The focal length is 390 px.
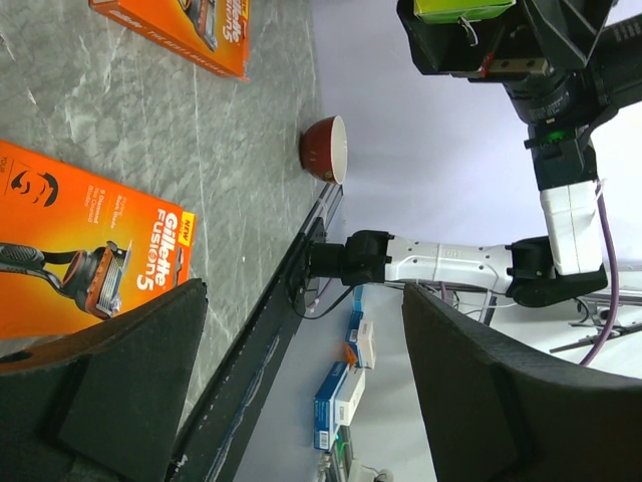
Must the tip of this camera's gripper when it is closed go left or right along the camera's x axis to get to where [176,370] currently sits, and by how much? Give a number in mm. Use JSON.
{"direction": "left", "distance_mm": 37}

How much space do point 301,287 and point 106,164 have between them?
420mm

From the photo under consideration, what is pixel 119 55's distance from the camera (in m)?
0.291

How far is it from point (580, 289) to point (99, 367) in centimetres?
61.9

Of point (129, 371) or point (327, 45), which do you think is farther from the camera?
point (327, 45)

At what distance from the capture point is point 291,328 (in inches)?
25.76

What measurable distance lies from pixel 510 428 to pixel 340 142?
2.162 feet

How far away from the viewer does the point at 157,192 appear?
1.109 feet

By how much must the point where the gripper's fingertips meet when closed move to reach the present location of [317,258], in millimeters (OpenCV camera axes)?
(2, 8, 542)

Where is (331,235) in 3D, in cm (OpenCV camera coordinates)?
(2.7, -1.8, 87.8)

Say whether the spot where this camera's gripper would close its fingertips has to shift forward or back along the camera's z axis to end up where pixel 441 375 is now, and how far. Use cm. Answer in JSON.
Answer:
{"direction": "back", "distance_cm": 4.8}

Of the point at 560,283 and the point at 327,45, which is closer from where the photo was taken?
the point at 560,283

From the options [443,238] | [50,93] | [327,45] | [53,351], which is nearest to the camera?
[53,351]

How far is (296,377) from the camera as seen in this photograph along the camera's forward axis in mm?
698

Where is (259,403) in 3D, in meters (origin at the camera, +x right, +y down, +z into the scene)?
(-0.083, 0.219, 0.538)

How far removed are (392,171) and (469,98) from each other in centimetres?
21.6

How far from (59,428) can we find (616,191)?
97.6cm

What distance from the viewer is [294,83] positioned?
0.636 metres

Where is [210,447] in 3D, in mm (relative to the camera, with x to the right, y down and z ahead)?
(-121, 226, 432)

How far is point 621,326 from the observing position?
0.831 metres

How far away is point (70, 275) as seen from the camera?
0.772ft

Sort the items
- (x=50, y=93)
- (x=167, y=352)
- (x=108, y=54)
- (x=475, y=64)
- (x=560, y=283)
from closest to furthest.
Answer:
(x=167, y=352) → (x=50, y=93) → (x=108, y=54) → (x=475, y=64) → (x=560, y=283)

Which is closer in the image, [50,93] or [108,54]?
[50,93]

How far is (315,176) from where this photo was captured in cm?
68.4

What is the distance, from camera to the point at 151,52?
1.060 feet

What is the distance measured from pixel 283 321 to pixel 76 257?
1.337 ft

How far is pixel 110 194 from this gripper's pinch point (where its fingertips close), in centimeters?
18.0
